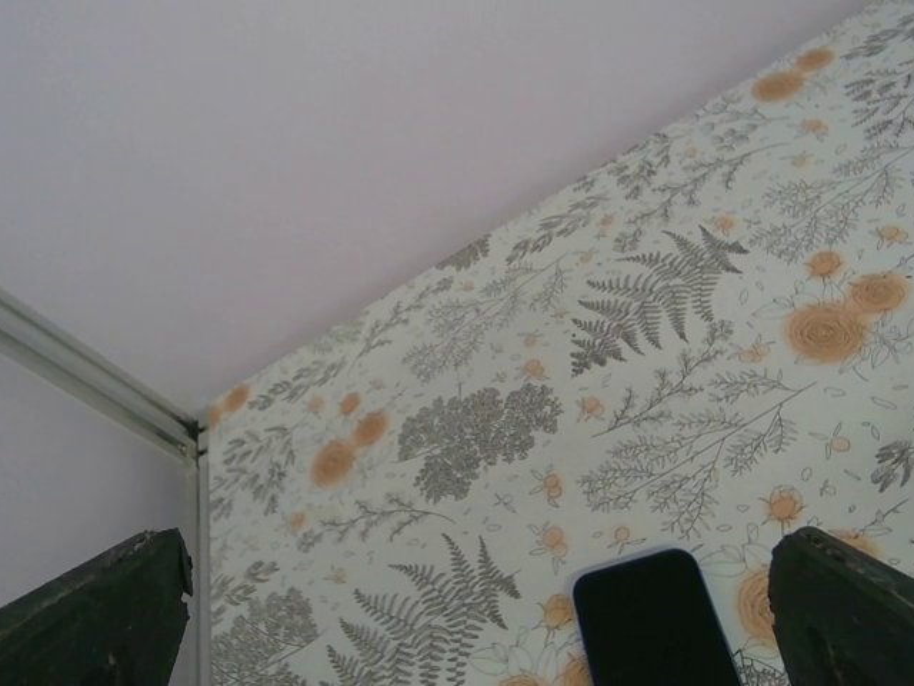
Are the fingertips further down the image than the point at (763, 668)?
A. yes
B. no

B

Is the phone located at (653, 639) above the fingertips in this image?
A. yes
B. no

B

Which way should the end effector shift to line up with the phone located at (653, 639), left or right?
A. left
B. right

B

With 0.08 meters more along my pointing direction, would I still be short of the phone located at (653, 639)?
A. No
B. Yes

B

